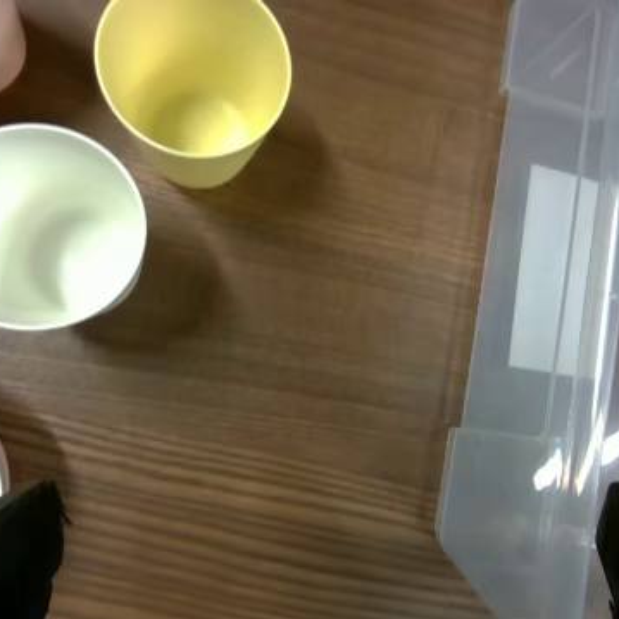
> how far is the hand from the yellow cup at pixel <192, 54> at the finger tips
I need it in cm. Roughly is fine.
25
